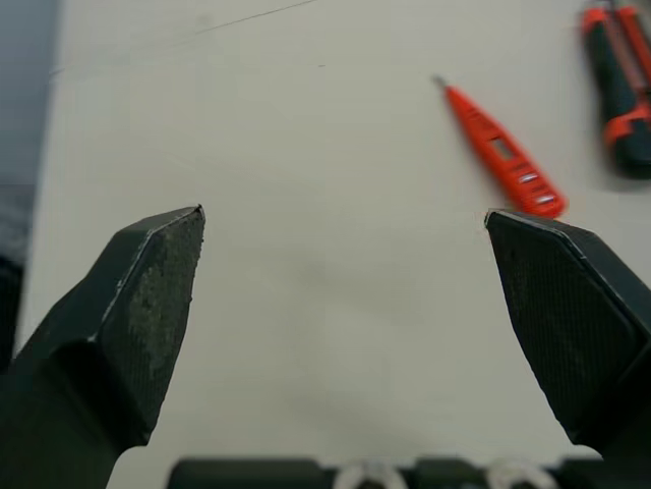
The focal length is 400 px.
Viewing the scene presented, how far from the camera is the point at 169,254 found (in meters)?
0.076

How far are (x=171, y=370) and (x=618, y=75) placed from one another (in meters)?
0.294

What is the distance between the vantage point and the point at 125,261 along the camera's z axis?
64 millimetres

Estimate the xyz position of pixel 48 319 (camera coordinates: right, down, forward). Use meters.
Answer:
(-0.040, 0.011, 0.057)

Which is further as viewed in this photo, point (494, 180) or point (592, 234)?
point (494, 180)

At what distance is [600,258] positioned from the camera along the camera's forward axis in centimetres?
6.5

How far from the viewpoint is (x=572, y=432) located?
66mm

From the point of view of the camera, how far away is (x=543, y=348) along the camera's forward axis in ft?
0.242

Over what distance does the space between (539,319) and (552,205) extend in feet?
0.460

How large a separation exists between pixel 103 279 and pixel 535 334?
0.253 feet

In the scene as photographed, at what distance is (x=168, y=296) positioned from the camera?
2.92 inches

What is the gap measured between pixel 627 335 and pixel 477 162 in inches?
7.16

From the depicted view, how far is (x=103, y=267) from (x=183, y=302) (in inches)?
0.91

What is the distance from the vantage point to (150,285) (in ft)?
0.219

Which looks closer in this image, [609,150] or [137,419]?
[137,419]

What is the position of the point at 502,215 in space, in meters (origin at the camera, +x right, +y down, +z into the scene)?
(0.040, -0.007, 0.091)

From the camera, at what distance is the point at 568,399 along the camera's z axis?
0.067m

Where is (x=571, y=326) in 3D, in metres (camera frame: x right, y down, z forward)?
(0.041, 0.013, 0.066)

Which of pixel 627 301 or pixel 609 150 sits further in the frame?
pixel 609 150

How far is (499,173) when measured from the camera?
0.695 feet
